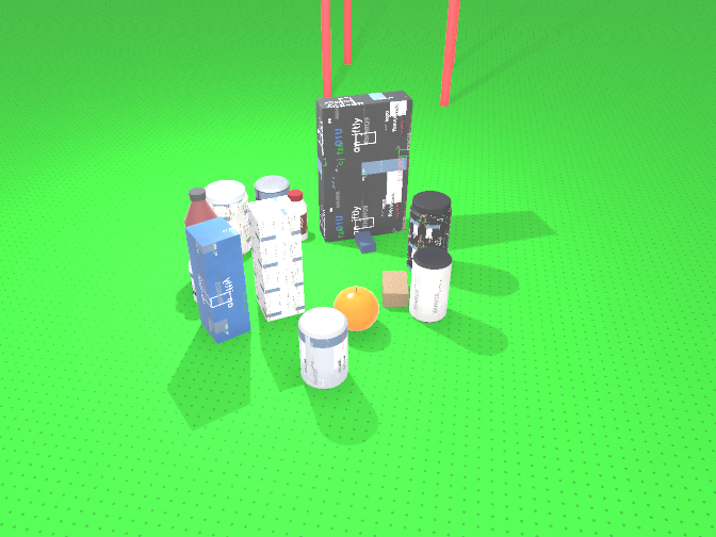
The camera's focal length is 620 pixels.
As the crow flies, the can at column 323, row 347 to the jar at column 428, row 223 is 0.35 meters.
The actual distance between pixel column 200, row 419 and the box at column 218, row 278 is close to 0.22 meters.
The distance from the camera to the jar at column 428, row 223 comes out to 1.14 meters.
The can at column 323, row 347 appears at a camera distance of 0.91 meters.
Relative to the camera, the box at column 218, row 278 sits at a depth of 0.98 meters.
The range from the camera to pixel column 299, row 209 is 1.28 meters.
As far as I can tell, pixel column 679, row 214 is 1.42 meters from the camera.
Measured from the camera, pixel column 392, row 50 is 2.49 meters away.
